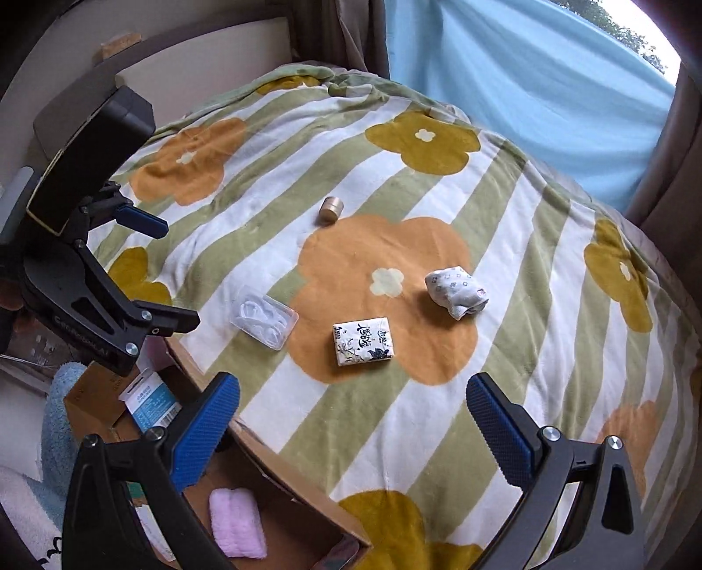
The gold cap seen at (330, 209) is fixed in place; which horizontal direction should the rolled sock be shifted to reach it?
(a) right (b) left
(b)
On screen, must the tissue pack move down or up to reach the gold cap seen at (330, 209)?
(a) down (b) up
(b)
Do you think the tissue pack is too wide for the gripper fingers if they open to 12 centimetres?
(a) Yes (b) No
(b)
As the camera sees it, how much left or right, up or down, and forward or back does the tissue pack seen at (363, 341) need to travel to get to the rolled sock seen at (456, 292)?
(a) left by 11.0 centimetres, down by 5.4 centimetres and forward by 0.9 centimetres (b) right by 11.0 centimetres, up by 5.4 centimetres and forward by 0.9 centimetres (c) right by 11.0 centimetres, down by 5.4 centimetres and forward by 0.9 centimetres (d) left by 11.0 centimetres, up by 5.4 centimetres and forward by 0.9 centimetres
(b)
